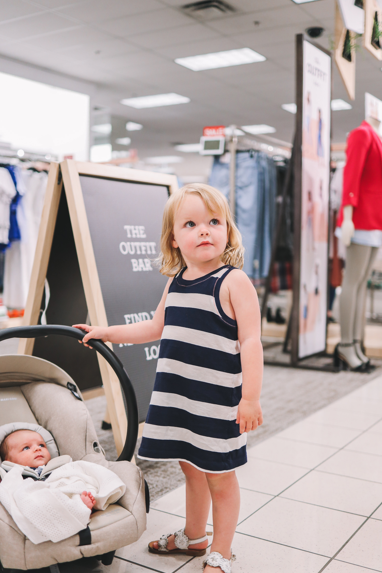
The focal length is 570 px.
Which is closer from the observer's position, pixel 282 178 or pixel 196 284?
pixel 196 284

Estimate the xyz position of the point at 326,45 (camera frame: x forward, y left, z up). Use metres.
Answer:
(7.30, -1.74, 3.09)

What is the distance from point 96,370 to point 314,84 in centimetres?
295

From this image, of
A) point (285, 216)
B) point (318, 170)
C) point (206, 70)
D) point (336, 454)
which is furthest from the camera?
point (206, 70)

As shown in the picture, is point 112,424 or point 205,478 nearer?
point 205,478

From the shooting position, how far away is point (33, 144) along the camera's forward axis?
328 inches

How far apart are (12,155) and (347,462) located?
554 centimetres

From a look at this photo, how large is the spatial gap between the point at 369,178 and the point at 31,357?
3111 millimetres

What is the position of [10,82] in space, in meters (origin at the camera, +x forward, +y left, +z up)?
(7.75, 2.47, 2.78)

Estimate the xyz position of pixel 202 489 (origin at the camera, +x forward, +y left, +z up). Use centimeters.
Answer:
(172, -4, -62)

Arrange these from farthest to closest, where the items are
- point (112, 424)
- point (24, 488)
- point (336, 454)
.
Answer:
point (336, 454), point (112, 424), point (24, 488)

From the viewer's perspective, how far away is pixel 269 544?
1826 mm

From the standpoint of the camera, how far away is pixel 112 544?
1.46 meters

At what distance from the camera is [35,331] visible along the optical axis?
1.69 m

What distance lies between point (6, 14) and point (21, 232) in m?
2.38

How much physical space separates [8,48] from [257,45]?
126 inches

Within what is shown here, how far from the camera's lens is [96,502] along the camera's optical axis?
4.98 feet

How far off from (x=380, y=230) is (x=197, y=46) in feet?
13.7

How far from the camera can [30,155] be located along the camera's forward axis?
308 inches

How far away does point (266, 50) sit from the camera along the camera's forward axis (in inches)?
290

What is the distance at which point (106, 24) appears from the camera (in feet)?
21.2

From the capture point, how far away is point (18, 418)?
1.89m

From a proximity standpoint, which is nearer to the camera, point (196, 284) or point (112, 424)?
point (196, 284)
